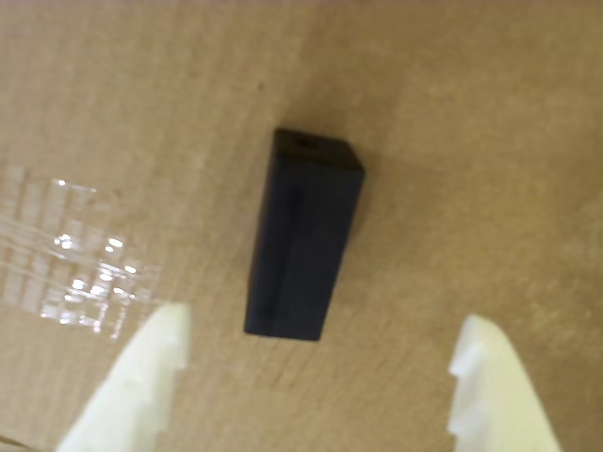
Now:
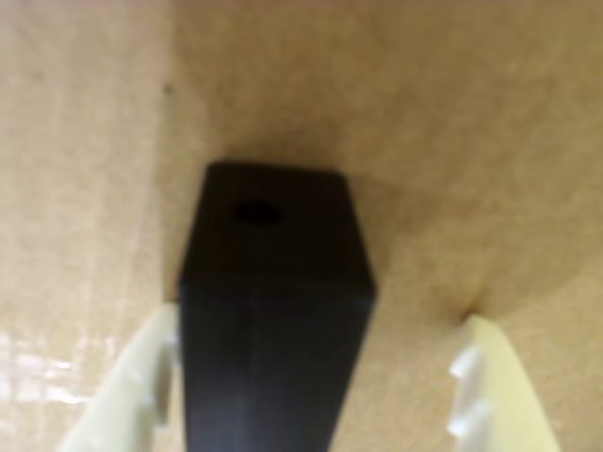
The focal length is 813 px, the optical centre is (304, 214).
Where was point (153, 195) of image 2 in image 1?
[239, 148]
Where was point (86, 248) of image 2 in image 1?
[192, 178]
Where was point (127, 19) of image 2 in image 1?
[248, 47]
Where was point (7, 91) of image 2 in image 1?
[175, 80]
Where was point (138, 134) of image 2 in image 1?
[239, 110]
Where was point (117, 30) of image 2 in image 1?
[241, 52]
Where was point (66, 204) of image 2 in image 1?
[188, 149]
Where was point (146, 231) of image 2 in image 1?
[230, 170]
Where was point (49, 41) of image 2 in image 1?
[205, 55]
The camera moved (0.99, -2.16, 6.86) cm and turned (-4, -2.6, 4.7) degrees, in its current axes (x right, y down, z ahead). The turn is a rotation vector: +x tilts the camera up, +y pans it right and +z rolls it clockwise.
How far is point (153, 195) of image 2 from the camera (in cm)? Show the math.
Same point in image 1: (239, 148)
Lens distortion: small
With the camera's turn undone = (239, 148) rotated by (4, 2.6, -4.7) degrees = (268, 95)
Parallax in x = 268 − 153 = 115 px
Pixels from centre = 268 − 304 = -36 px
Depth = (focal length × move right − pixels from centre × move ahead) ÷ parallax = (813 × 0.99 − (-36) × 6.86) ÷ 115 = (804.87 − (-246.96)) ÷ 115 = 1051.83 ÷ 115 = 9.1 cm
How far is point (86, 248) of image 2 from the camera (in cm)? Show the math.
Same point in image 1: (192, 178)
Lens distortion: small
With the camera's turn undone = (192, 178) rotated by (4, 2.6, -4.7) degrees = (224, 129)
Parallax in x = 224 − 86 = 138 px
Pixels from centre = 224 − 304 = -80 px
Depth = (focal length × move right − pixels from centre × move ahead) ÷ parallax = (813 × 0.99 − (-80) × 6.86) ÷ 138 = (804.87 − (-548.8)) ÷ 138 = 1353.67 ÷ 138 = 9.8 cm
